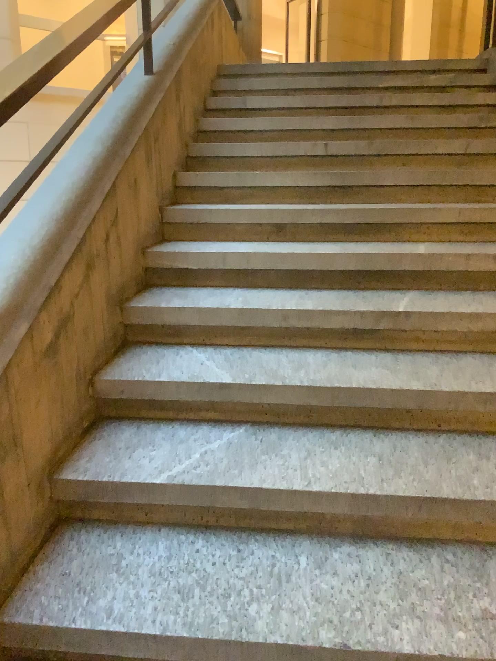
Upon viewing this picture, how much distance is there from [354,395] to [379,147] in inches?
72.6

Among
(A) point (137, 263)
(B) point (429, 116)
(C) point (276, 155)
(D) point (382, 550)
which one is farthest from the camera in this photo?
(B) point (429, 116)

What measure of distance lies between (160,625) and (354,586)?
437mm

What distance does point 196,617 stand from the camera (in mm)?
1170

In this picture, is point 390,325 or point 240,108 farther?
point 240,108

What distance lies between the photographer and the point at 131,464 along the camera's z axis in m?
1.48

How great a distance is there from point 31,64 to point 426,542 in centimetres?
167

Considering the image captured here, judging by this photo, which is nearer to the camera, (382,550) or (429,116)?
(382,550)

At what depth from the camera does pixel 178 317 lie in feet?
6.62

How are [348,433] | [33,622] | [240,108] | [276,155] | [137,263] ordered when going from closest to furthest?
[33,622] → [348,433] → [137,263] → [276,155] → [240,108]

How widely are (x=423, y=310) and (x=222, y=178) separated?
1.39m

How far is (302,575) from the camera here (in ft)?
4.21

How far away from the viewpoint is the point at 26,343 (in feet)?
4.30

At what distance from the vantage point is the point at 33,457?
4.48ft

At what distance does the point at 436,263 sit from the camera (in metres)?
2.14

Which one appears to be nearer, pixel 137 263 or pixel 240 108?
pixel 137 263

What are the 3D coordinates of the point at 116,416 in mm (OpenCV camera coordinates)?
(-417, 295, 1757)

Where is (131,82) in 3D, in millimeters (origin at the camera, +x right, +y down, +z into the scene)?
(-567, -1184, 2709)

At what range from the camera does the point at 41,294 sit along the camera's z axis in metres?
1.42

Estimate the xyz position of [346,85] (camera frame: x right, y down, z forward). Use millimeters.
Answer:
(683, -1640, 3791)

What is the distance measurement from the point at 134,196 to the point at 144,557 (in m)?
1.37

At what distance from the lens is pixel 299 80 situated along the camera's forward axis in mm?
3855

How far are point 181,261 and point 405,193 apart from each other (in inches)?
46.9
